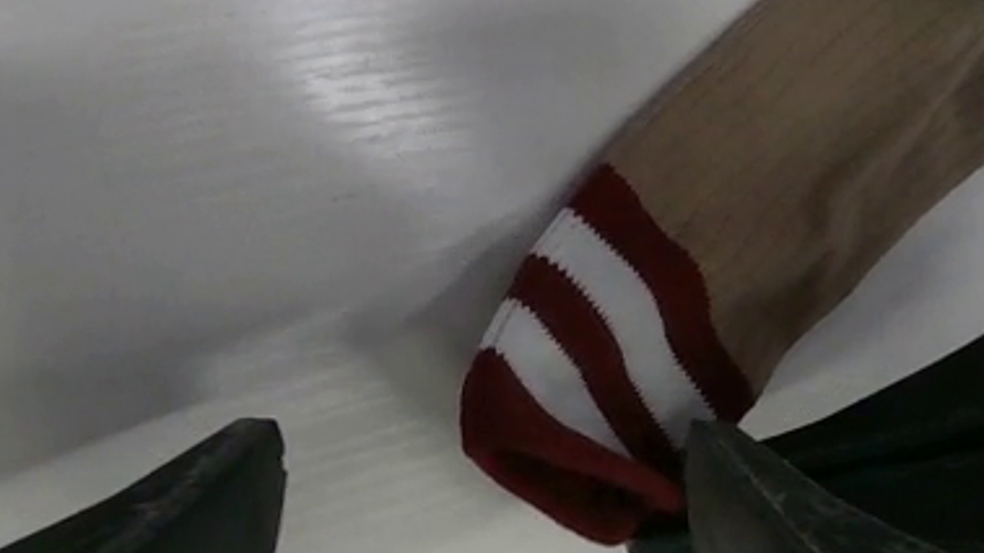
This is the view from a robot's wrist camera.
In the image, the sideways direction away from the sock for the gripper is left.
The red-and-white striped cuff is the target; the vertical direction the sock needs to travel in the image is down.
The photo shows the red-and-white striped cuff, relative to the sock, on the left.
